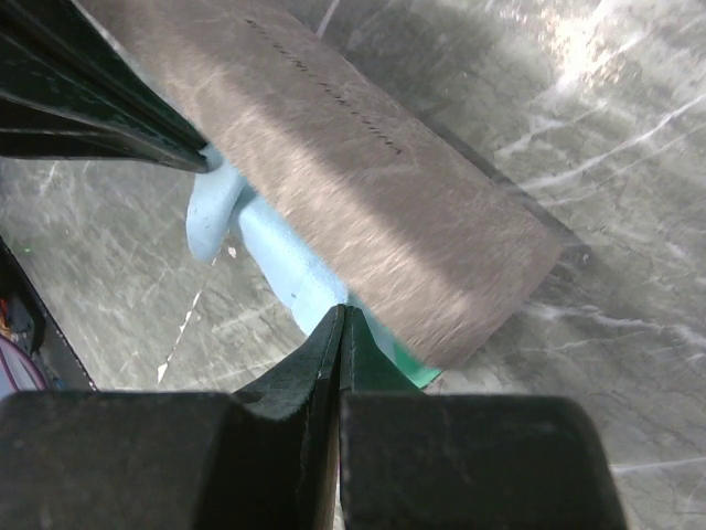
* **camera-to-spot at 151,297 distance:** 30.2 centimeters
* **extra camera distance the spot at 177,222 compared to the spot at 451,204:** 14.4 centimeters
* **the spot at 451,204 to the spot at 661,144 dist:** 6.3 centimeters
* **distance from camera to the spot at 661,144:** 12.1 centimeters
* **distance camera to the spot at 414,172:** 12.1 centimeters
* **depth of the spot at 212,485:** 3.2 centimeters
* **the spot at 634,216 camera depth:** 12.9 centimeters
